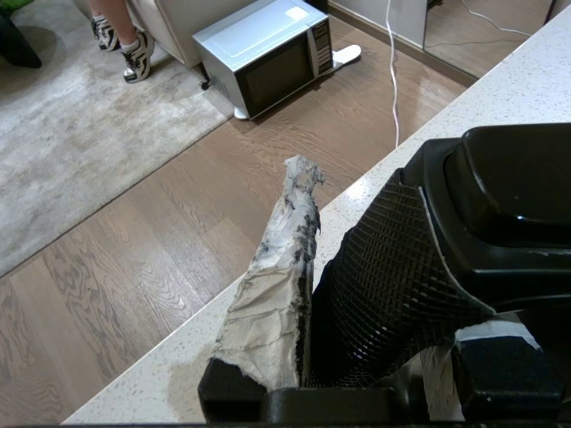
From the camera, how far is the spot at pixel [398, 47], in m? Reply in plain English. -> Approximately 1.86m.
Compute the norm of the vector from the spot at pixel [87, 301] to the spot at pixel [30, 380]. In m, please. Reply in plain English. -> 0.30m
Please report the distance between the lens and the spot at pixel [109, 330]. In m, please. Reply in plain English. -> It's 1.41m away.
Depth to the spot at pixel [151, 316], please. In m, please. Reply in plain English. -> 1.40m, roughly.
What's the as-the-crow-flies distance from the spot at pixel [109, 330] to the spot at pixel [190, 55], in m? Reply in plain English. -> Estimated: 1.23m.
